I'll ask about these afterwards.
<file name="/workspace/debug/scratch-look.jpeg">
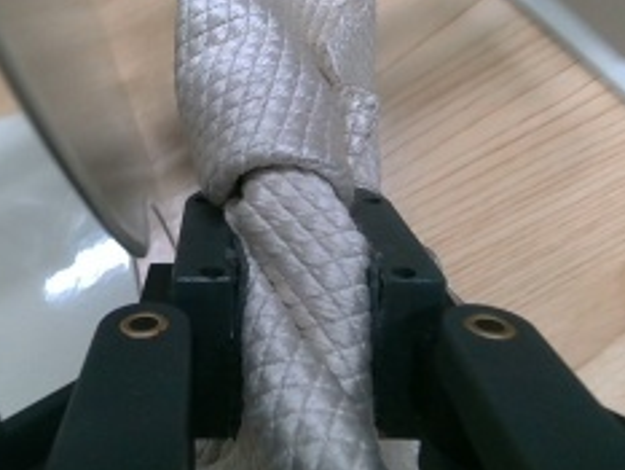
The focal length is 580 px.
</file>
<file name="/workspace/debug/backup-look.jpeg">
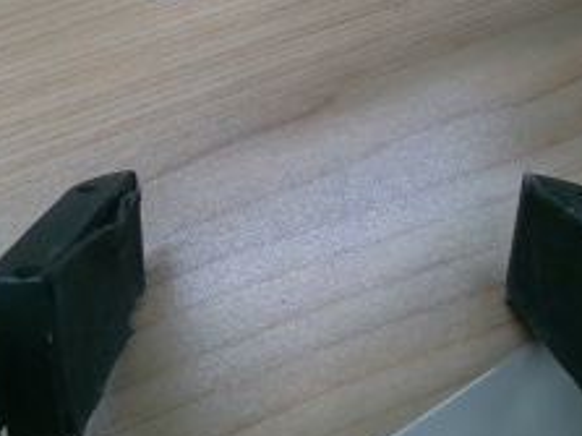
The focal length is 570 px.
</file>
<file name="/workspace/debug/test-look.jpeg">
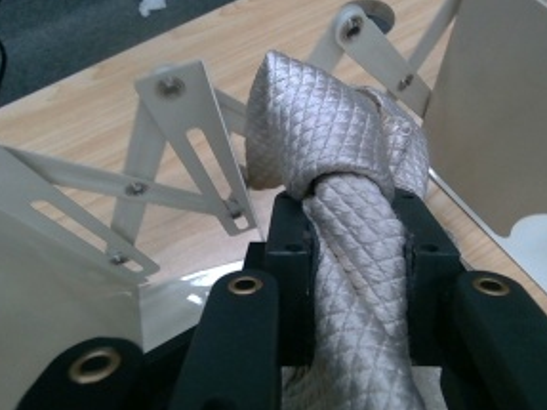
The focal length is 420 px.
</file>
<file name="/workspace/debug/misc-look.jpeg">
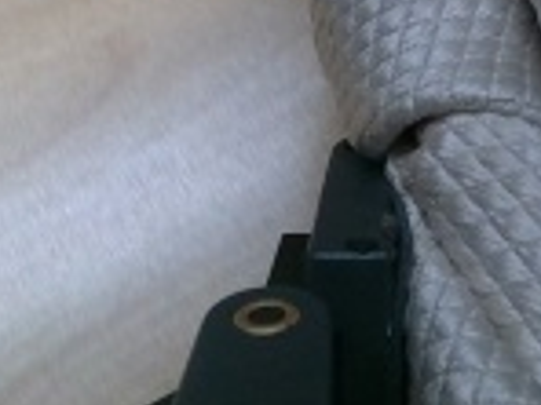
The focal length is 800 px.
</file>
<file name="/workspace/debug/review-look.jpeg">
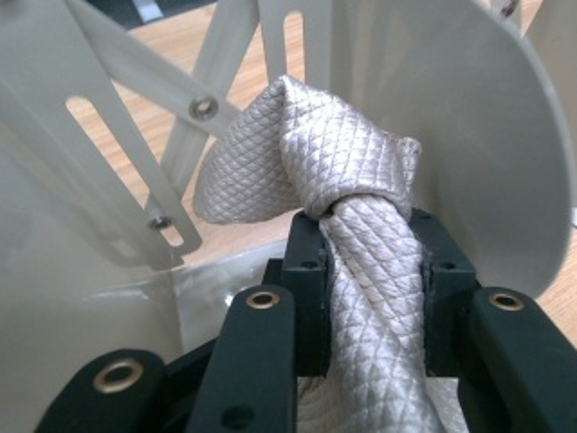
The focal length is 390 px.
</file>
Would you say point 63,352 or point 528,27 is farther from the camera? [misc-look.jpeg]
Point 63,352.
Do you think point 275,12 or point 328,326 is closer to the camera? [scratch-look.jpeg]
Point 328,326.
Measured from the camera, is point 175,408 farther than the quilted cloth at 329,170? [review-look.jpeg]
No.
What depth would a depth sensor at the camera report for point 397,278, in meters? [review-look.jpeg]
0.078 m.
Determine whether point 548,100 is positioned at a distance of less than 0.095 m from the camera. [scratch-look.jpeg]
No.
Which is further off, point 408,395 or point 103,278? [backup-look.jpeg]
Point 408,395.
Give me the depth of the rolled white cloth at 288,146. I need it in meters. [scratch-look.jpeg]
0.095 m.
